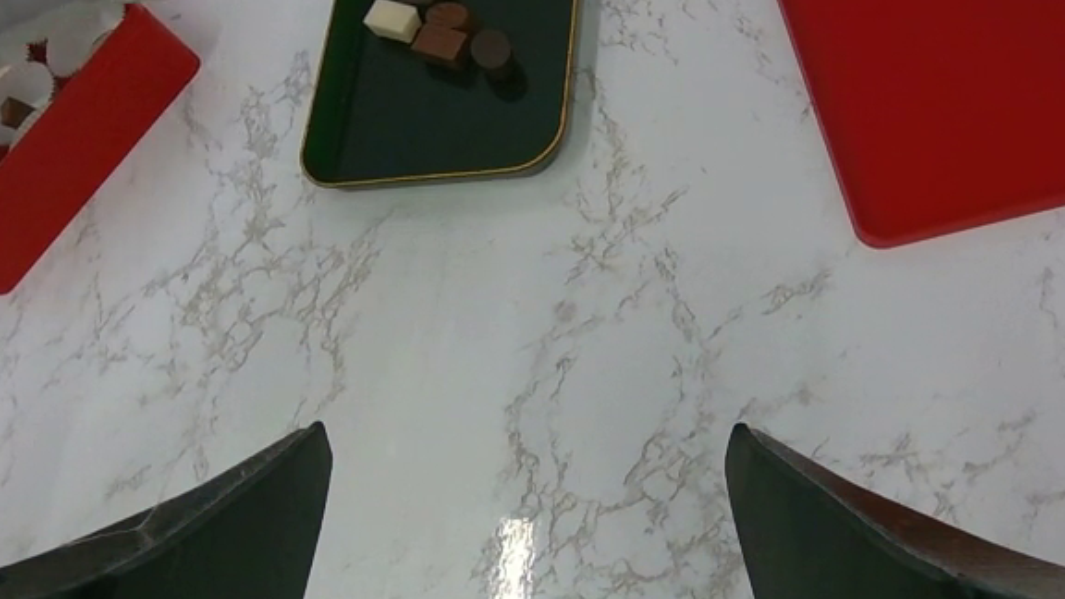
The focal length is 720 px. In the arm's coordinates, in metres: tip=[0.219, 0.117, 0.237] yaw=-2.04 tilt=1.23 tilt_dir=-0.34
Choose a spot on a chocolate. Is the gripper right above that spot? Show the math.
Chocolate: at (444, 47)
Where the gripper would land: (677, 534)
Offset right in the image ≈ -0.126 m
Offset up in the image ≈ 0.310 m
Image right, in the arm's axes = (cos(yaw), sin(yaw)) = (cos(-2.04), sin(-2.04)) = (-0.452, -0.892)
Image up, in the arm's axes = (-sin(yaw), cos(yaw)) = (0.892, -0.452)
Move = offset right * image right + offset up * image up = -0.126 * (-0.452, -0.892) + 0.310 * (0.892, -0.452) = (0.333, -0.028) m
Goal = tip + move = (0.219, 0.117) + (0.333, -0.028) = (0.552, 0.089) m
Distance to move = sqrt(0.333^2 + (-0.028)^2) = 0.334 m
Lined up (within 0.02 m)? 0.334 >= 0.02, so no
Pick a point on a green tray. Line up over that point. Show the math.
Green tray: at (394, 121)
Where the gripper would land: (677, 534)
Offset right in the image ≈ -0.169 m
Offset up in the image ≈ 0.275 m
Image right, in the arm's axes = (cos(yaw), sin(yaw)) = (cos(-2.04), sin(-2.04)) = (-0.452, -0.892)
Image up, in the arm's axes = (-sin(yaw), cos(yaw)) = (0.892, -0.452)
Move = offset right * image right + offset up * image up = -0.169 * (-0.452, -0.892) + 0.275 * (0.892, -0.452) = (0.322, 0.026) m
Goal = tip + move = (0.219, 0.117) + (0.322, 0.026) = (0.541, 0.143) m
Distance to move = sqrt(0.322^2 + 0.026^2) = 0.323 m
Lined up already (within 0.02 m)? 0.323 >= 0.02, so no
